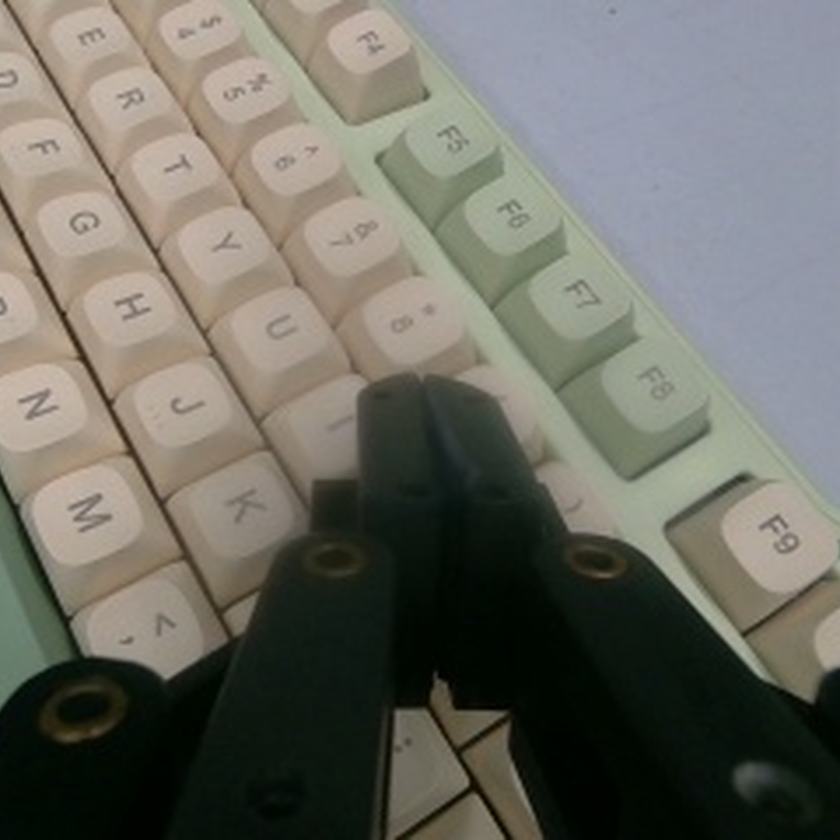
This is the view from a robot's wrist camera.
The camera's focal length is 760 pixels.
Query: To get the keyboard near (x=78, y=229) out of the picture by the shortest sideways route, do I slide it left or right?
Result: left
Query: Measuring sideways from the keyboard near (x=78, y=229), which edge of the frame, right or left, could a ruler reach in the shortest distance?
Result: left
